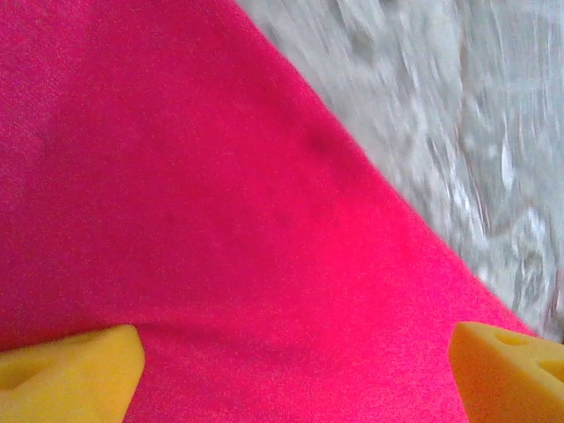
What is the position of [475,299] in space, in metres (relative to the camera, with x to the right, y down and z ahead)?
(0.107, 0.049, 0.194)

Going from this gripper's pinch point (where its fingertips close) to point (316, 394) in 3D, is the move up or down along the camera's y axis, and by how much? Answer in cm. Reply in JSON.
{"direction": "down", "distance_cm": 3.8}

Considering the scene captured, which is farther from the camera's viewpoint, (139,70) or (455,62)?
(455,62)

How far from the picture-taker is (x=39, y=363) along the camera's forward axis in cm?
7.0

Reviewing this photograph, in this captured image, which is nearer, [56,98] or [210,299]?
[56,98]

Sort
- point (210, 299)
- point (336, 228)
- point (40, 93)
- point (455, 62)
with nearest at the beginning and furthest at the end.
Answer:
1. point (40, 93)
2. point (210, 299)
3. point (336, 228)
4. point (455, 62)

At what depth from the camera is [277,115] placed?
107 millimetres

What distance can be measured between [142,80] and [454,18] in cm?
13.7

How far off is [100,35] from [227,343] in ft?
0.30

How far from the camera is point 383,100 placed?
13.3 centimetres

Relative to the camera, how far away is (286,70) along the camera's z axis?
0.350 feet

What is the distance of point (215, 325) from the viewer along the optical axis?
0.11m

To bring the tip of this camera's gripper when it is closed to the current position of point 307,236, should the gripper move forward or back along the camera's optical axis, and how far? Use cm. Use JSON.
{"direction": "forward", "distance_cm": 2.9}

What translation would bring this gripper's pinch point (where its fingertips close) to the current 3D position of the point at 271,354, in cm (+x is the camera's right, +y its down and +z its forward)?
(-0.6, 1.5, 2.8)

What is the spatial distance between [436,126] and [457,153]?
2.2 centimetres

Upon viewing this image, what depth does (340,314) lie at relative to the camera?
0.14m

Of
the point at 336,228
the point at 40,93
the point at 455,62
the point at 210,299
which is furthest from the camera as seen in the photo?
the point at 455,62

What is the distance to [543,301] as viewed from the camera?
0.840ft

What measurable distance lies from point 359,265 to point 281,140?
0.06 meters

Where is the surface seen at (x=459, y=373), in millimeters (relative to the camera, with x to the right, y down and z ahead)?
(45, 42, 89)

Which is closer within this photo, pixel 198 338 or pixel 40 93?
pixel 40 93

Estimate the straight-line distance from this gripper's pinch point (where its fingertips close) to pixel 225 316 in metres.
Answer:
0.03

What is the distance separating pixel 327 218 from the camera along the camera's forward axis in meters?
0.12

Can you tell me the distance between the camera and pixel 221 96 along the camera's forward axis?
98 millimetres

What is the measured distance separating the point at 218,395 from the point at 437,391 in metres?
0.13

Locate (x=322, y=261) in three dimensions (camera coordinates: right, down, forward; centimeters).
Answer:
(1.3, 1.8, 12.7)

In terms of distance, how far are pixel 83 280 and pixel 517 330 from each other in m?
0.27
